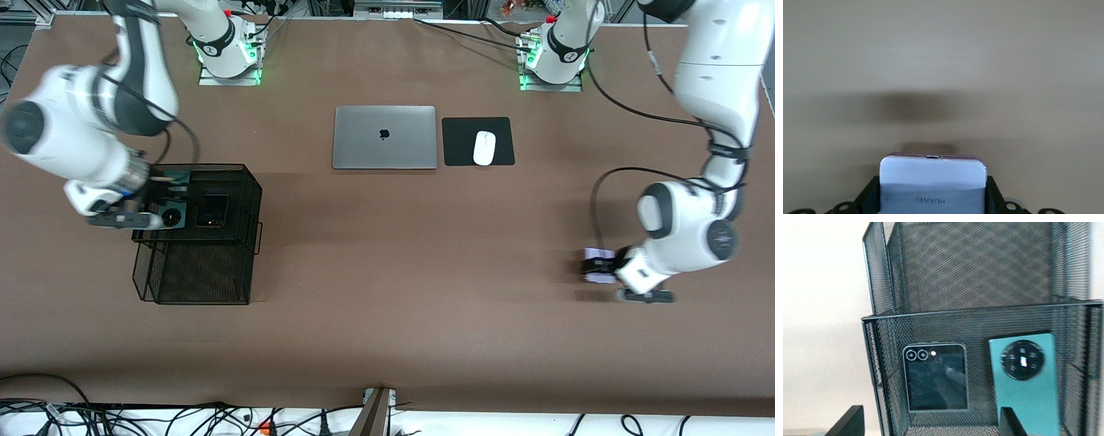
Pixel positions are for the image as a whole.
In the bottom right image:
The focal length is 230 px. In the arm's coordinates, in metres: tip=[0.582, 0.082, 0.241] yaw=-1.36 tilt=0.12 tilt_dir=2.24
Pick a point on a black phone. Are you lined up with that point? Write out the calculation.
Black phone: at (936, 377)
Spot straight below the gripper: (948, 365)
Error right in the picture: about -0.015 m
Error up in the picture: about -0.014 m
Picture right, in the arm's axes = (cos(yaw), sin(yaw)) = (cos(-1.36), sin(-1.36)) = (0.209, -0.978)
Picture up, in the arm's axes = (-sin(yaw), cos(yaw)) = (0.978, 0.209)
Move = error right * picture right + error up * picture up = -0.015 * (0.209, -0.978) + (-0.014) * (0.978, 0.209) = (-0.017, 0.012) m
New position = tip + move = (0.582, 0.082) + (-0.017, 0.012) = (0.565, 0.094) m
Distance to move = sqrt((-0.017)^2 + 0.012^2) = 0.021 m
Lined up (within 0.02 m)? 0.021 >= 0.02, so no
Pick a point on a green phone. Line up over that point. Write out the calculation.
Green phone: at (1028, 387)
Spot straight below the gripper: (948, 365)
Error right in the picture: about 0.087 m
Error up in the picture: about -0.022 m
Picture right, in the arm's axes = (cos(yaw), sin(yaw)) = (cos(-1.36), sin(-1.36)) = (0.209, -0.978)
Picture up, in the arm's axes = (-sin(yaw), cos(yaw)) = (0.978, 0.209)
Move = error right * picture right + error up * picture up = 0.087 * (0.209, -0.978) + (-0.022) * (0.978, 0.209) = (-0.003, -0.090) m
New position = tip + move = (0.582, 0.082) + (-0.003, -0.090) = (0.579, -0.008) m
Distance to move = sqrt((-0.003)^2 + (-0.090)^2) = 0.090 m
Lined up to begin with (within 0.02 m)? 0.090 >= 0.02, so no
